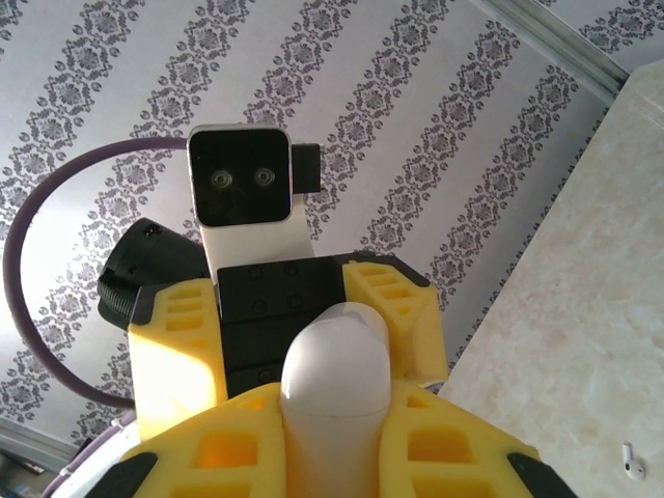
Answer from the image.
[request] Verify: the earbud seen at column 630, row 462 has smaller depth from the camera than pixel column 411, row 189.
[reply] yes
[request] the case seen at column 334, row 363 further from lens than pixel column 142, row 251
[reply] no
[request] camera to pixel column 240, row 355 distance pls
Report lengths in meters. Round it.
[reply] 0.17 meters
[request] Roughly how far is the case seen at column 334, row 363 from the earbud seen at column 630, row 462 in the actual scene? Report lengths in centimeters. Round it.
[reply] 43 centimeters
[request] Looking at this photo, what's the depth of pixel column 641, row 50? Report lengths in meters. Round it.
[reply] 0.63 meters
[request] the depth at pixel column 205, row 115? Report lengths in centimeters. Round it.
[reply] 65 centimeters
